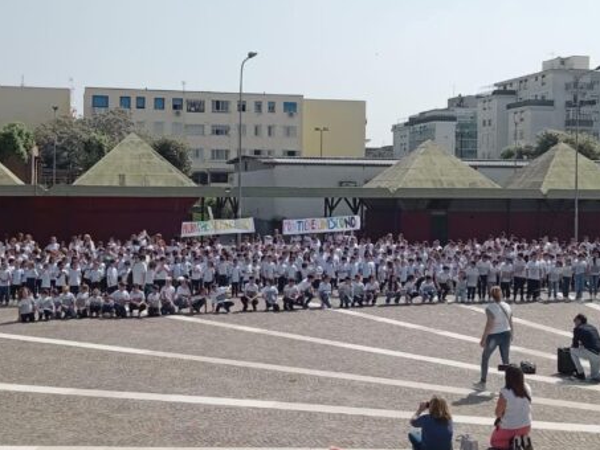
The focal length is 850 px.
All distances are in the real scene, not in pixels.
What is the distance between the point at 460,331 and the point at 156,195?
60.7 feet

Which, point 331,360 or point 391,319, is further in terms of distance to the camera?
point 391,319

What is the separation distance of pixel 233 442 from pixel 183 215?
88.8 feet

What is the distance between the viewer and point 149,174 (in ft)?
129

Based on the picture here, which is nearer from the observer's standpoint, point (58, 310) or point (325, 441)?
point (325, 441)

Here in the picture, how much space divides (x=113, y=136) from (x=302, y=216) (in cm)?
2805

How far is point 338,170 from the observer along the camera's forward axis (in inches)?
2245

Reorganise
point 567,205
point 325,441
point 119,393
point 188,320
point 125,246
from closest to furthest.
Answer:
1. point 325,441
2. point 119,393
3. point 188,320
4. point 125,246
5. point 567,205

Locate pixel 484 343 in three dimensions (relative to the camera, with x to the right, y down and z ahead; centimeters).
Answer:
(327, 211, 1540)

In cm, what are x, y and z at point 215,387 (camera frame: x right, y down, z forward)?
(-149, 285, 1506)

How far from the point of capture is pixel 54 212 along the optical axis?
36.2m

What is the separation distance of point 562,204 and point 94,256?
2606 centimetres

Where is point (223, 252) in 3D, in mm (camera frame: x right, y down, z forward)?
(-2496, 880, 27681)

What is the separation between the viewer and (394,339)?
20.7 m

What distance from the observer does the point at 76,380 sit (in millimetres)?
15330

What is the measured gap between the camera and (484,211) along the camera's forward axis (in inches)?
1670

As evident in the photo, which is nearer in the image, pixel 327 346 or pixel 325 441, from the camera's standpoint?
pixel 325 441

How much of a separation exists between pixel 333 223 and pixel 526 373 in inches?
738

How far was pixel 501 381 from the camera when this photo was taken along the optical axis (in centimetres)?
1635

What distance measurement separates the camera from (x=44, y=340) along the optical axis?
63.7 feet

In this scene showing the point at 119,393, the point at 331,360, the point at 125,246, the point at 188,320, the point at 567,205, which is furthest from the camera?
the point at 567,205

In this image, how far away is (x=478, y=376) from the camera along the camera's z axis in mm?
16884

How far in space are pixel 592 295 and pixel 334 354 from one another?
13938 mm
